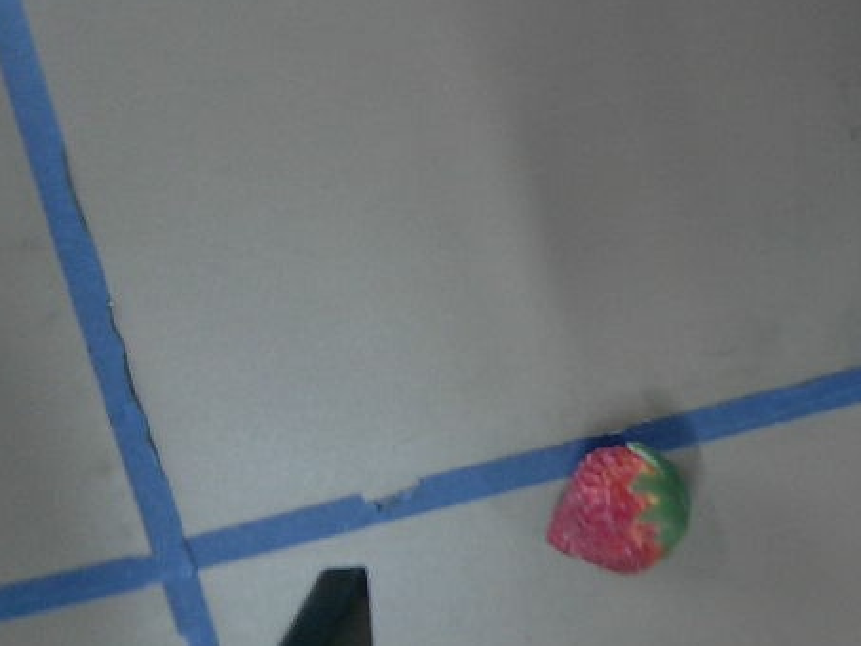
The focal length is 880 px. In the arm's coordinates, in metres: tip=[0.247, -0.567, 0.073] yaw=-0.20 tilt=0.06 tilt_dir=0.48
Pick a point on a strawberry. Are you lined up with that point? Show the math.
Strawberry: pixel (620, 508)
Spot straight below the gripper: (605, 479)
Error right in the picture ~ 0.003 m
Error up in the picture ~ -0.006 m
Picture right, in the arm's axes = (cos(yaw), sin(yaw)) = (cos(-0.20), sin(-0.20)) = (0.980, -0.199)
Picture up, in the arm's axes = (-sin(yaw), cos(yaw)) = (0.199, 0.980)
Move = error right * picture right + error up * picture up = 0.003 * (0.980, -0.199) + (-0.006) * (0.199, 0.980) = (0.002, -0.006) m
Target = tip + move = (0.247, -0.567) + (0.002, -0.006) = (0.249, -0.573) m
Distance to move = sqrt(0.002**2 + (-0.006)**2) = 0.006 m
Lined up (within 0.02 m)? 0.006 < 0.02, so yes
